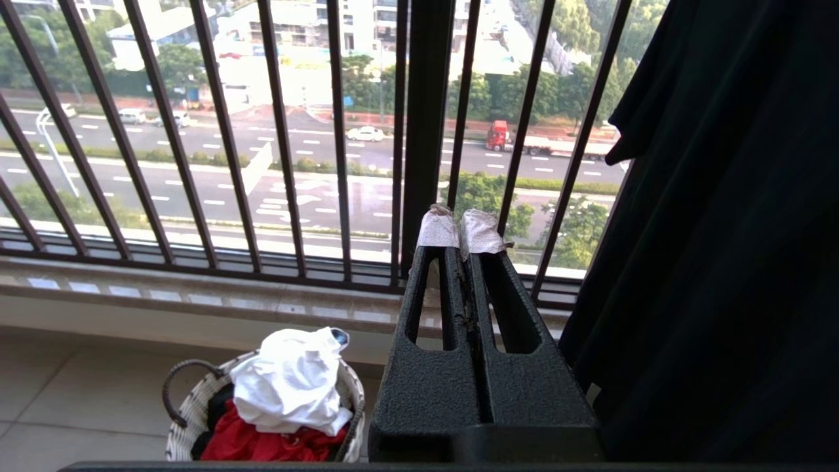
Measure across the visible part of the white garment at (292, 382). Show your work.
Actual size ≈ 18.8 cm
Opposite edges: (234, 385), (335, 381)
Size in the image = sqrt((335 - 234)^2 + (385 - 381)^2) = 101 px
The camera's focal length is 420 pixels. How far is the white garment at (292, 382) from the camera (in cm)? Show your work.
Distance from the camera = focal length * actual size / size in the image = 420 * 18.8 / 101 = 78.2 cm
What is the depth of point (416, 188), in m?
1.031
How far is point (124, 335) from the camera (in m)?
1.388
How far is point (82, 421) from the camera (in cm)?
120.4
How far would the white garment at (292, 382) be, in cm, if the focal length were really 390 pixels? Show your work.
Distance from the camera = focal length * actual size / size in the image = 390 * 18.8 / 101 = 72.6 cm
